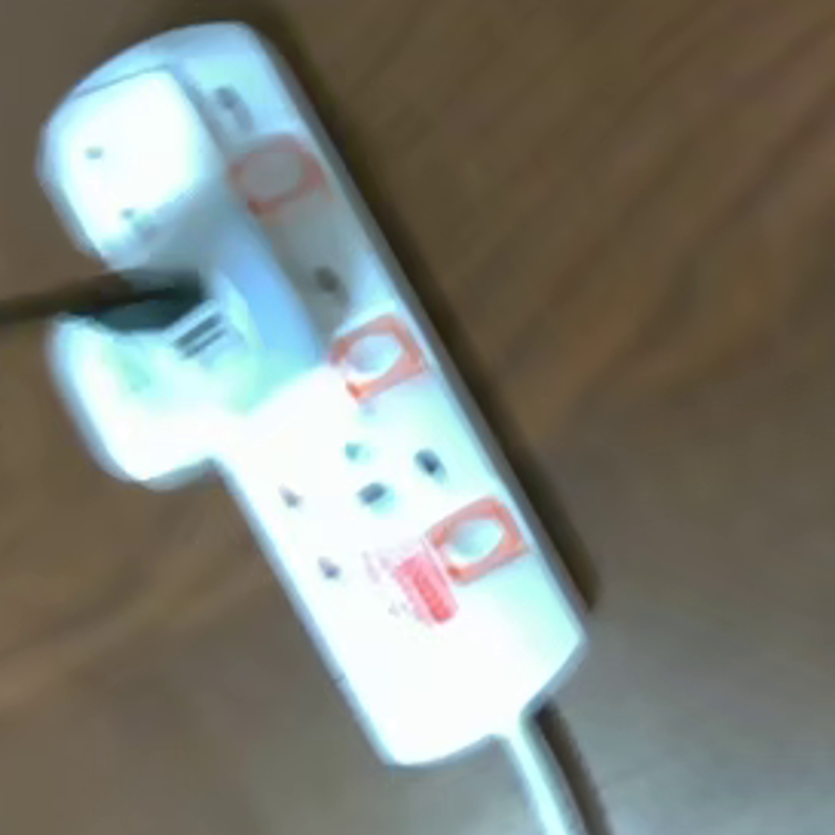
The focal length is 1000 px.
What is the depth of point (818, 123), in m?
0.24
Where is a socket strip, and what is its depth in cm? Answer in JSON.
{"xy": [194, 175], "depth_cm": 26.0}
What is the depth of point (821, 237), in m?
0.25
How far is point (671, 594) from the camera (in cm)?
27.2
